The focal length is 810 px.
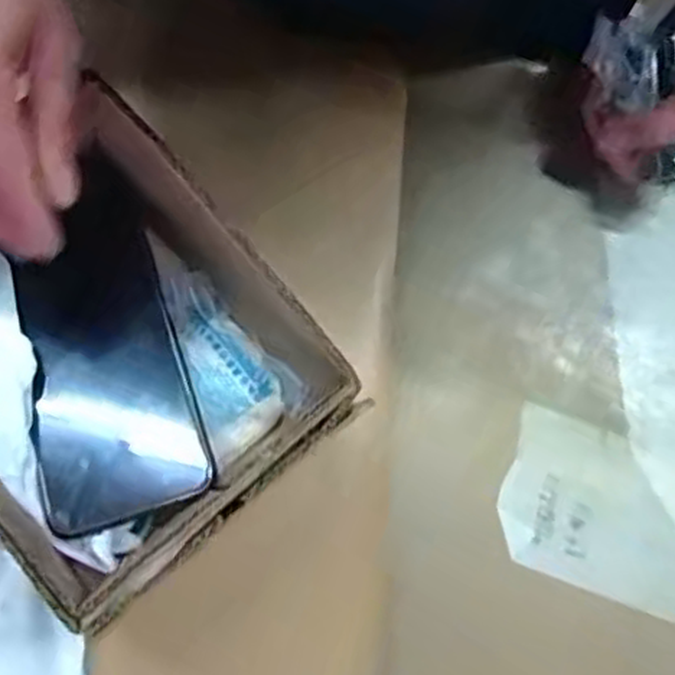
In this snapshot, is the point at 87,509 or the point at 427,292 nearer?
the point at 87,509

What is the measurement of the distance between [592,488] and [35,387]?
30.2cm

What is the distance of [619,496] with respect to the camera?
1.578ft

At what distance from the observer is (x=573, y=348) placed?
0.493 m

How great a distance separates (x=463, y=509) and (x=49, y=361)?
23.7 cm

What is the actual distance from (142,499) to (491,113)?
31.7 centimetres

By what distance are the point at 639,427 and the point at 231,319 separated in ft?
0.777

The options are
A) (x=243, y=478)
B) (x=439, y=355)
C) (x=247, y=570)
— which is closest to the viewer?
(x=243, y=478)

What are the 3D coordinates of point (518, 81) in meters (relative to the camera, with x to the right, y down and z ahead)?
(0.109, -0.160, 0.516)

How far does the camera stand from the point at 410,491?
0.466m

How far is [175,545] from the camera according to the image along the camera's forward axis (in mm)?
316

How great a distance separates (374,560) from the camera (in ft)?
1.490

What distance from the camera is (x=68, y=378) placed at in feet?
1.211

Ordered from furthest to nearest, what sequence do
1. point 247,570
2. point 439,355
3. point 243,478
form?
point 439,355 → point 247,570 → point 243,478

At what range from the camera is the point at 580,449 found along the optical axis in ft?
1.592

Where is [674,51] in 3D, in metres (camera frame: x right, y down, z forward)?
(0.186, -0.163, 0.483)

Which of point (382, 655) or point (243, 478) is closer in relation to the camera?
point (243, 478)

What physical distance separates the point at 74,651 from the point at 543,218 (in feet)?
1.144

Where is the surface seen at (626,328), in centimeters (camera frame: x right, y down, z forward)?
(16.0, -0.8, 50.1)

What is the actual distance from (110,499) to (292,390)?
0.104 meters

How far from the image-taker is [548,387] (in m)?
0.489

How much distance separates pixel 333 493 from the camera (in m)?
0.455

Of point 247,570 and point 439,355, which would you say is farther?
point 439,355
